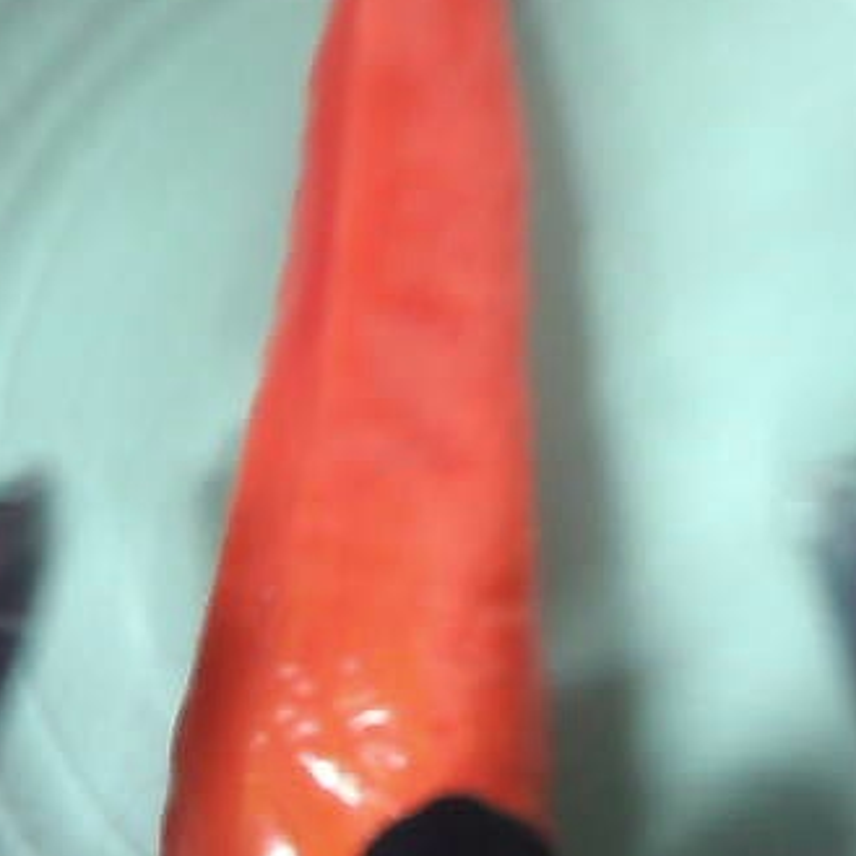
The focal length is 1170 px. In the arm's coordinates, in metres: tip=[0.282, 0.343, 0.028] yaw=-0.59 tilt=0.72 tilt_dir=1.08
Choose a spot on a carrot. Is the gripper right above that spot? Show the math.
Carrot: pixel (368, 682)
Going straight down, the gripper lands at: (436, 495)
Offset right in the picture ≈ -0.005 m
Offset up in the picture ≈ -0.020 m
Picture right, in the arm's axes = (cos(yaw), sin(yaw)) = (cos(-0.59), sin(-0.59)) = (0.831, -0.556)
Picture up, in the arm's axes = (-sin(yaw), cos(yaw)) = (0.556, 0.831)
Move = offset right × picture right + offset up × picture up = -0.005 × (0.831, -0.556) + (-0.020) × (0.556, 0.831) = (-0.015, -0.014) m
Goal = tip + move = (0.282, 0.343) + (-0.015, -0.014) = (0.267, 0.329) m
Length of the move = √((-0.015)² + (-0.014)²) = 0.021 m
Lined up (within 0.02 m)? 0.021 ≥ 0.02, so no
